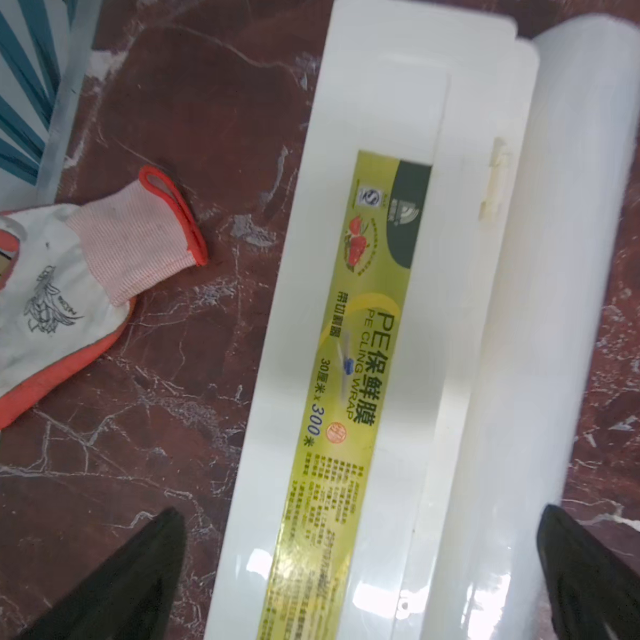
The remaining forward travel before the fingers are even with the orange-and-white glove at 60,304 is 14.4 cm.
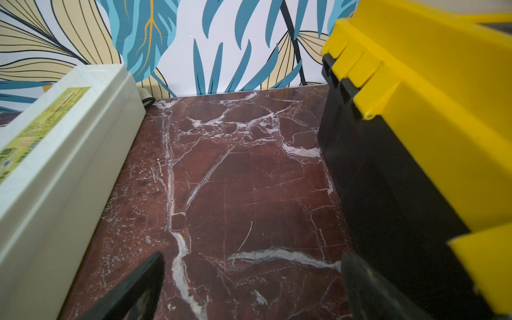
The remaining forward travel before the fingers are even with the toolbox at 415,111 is 3.8 cm.
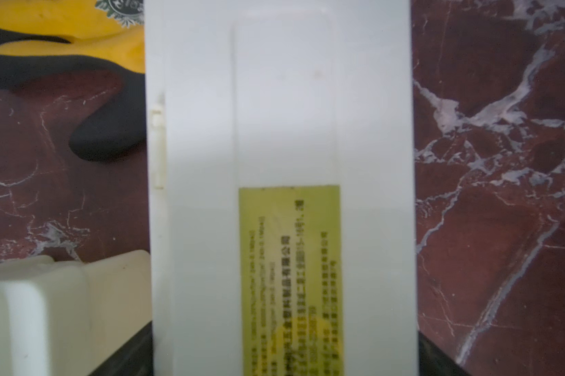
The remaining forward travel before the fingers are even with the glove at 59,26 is 11.4 cm.
